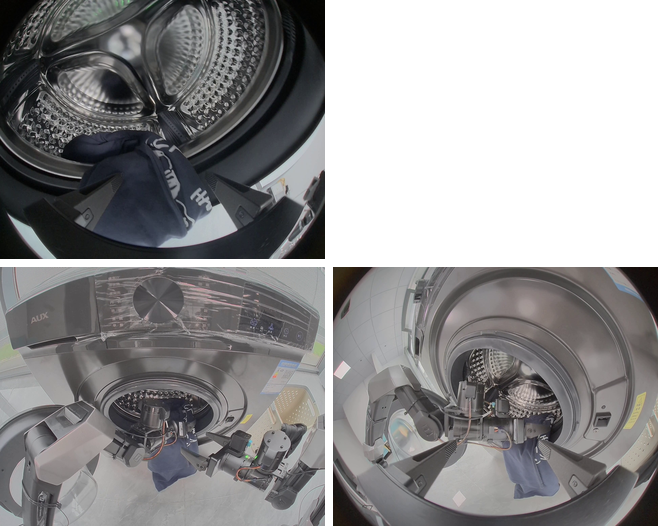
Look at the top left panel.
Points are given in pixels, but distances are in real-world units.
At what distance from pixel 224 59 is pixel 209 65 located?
47 mm

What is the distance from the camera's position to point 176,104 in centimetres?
28.4

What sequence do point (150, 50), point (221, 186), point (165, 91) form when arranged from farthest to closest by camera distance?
point (165, 91), point (150, 50), point (221, 186)

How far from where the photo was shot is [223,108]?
0.567 ft

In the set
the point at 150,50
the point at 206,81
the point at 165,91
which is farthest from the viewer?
the point at 165,91

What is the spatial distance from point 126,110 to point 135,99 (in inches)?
2.19

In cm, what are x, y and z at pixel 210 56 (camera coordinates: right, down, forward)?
(12.7, -19.5, 17.6)

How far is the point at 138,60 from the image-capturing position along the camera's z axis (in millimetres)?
173

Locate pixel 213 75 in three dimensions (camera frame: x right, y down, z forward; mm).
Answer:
(133, -140, 186)

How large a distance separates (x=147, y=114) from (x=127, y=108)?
0.074 meters

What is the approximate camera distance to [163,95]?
27.2 cm

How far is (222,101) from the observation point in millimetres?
174

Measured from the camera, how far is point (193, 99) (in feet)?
0.798

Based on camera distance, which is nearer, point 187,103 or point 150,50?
point 150,50

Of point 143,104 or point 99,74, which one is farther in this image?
point 143,104

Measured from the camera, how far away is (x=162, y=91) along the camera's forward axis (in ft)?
0.867

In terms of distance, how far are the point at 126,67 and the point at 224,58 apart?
0.792 feet

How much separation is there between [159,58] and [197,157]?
0.769 feet

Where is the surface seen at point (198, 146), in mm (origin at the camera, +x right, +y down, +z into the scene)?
(54, 25, 123)

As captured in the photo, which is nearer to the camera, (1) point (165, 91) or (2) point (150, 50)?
(2) point (150, 50)

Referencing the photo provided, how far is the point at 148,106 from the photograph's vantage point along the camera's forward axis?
0.939ft

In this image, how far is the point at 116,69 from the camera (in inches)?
6.95

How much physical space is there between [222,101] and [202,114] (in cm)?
6.1
